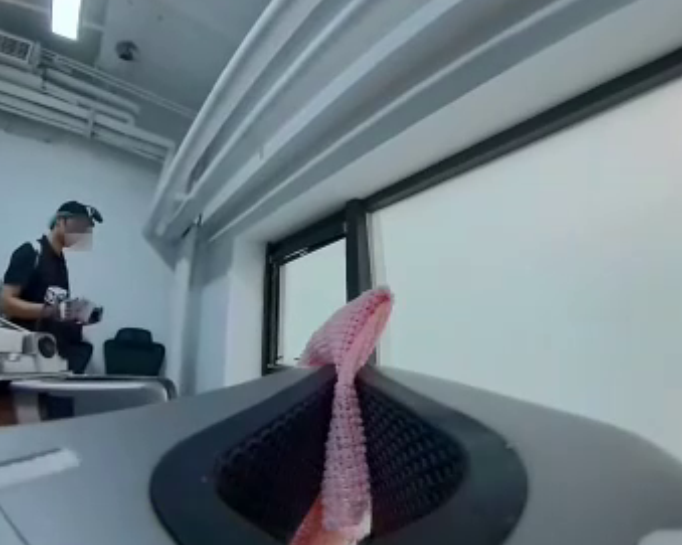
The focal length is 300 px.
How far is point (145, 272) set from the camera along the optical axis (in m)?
2.49

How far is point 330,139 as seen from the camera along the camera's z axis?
1273mm

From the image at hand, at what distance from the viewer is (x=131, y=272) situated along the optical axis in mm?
2412

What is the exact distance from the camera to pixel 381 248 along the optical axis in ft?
4.81

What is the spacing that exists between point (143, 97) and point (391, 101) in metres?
2.55

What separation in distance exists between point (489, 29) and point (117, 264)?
9.914 ft

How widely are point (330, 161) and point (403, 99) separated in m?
0.43

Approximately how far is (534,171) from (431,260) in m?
0.53

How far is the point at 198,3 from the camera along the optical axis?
148.2 centimetres

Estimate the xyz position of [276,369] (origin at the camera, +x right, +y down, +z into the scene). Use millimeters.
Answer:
(-422, 646, 1992)

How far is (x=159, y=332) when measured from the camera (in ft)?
8.19

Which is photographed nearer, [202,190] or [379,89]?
[379,89]

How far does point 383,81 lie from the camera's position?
0.98 meters

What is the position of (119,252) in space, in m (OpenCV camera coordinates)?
(-1.959, -0.114, 2.354)

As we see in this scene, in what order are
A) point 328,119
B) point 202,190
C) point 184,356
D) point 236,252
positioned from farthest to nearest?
point 184,356 > point 236,252 > point 202,190 > point 328,119

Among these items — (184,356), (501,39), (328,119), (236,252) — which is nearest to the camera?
(501,39)

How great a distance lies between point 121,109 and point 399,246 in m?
2.64

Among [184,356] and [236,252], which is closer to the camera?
[236,252]

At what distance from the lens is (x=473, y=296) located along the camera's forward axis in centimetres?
107.7

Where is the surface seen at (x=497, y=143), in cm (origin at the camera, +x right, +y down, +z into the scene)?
(57.2, -44.9, 94.9)

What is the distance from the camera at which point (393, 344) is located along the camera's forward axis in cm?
135.7

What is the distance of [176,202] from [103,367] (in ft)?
5.06
